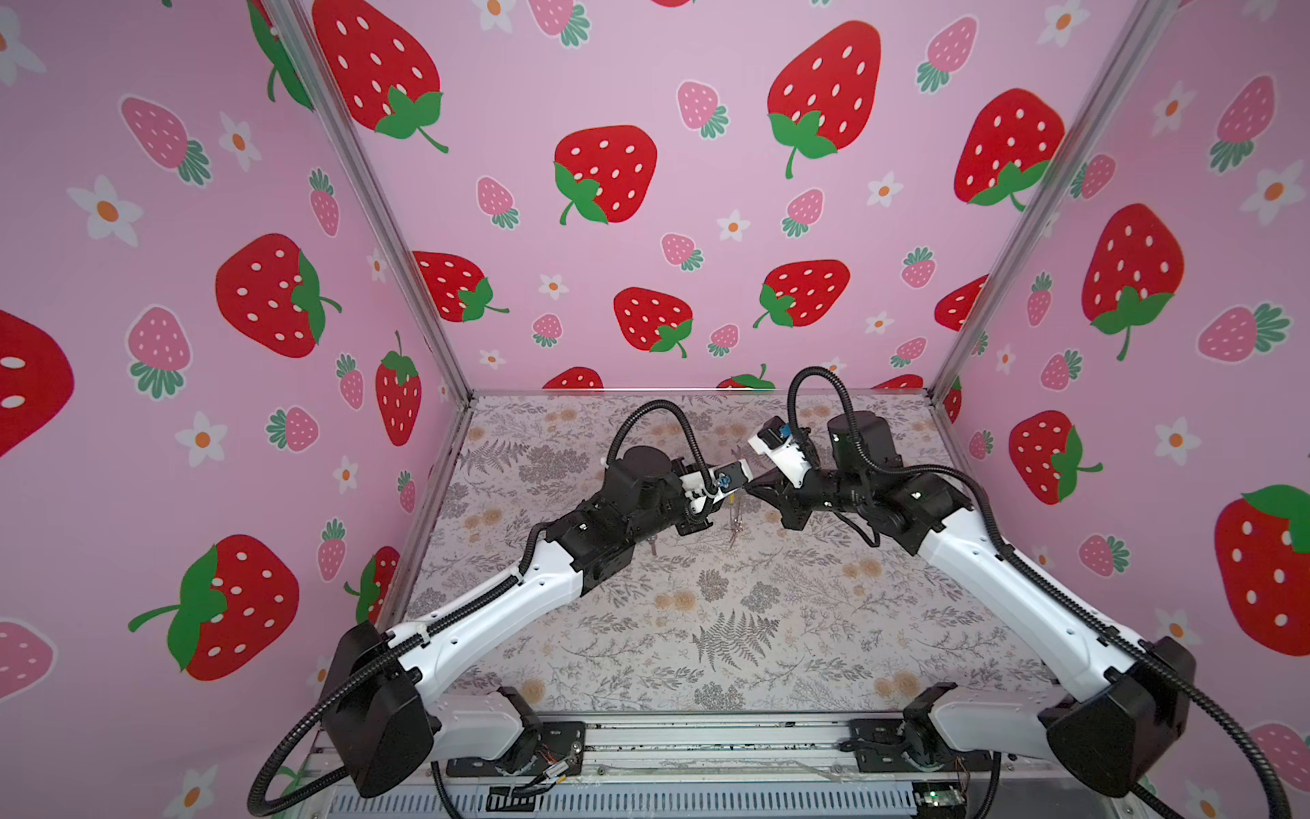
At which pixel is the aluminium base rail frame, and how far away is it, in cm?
(731, 765), 74.5 cm
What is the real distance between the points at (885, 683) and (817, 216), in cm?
83.8
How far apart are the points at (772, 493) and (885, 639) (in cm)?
37.5
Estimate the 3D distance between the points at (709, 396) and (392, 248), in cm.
73.0
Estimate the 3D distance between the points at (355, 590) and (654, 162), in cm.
90.6
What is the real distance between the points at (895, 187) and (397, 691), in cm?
103.9
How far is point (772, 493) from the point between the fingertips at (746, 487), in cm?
4.0
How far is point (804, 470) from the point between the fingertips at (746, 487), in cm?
11.0
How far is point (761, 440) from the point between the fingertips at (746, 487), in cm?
11.9
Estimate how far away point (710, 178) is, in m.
0.890
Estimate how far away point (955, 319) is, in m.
1.116
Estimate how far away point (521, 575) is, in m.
0.501
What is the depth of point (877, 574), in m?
0.938
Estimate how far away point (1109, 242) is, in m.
0.781
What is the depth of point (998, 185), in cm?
89.7
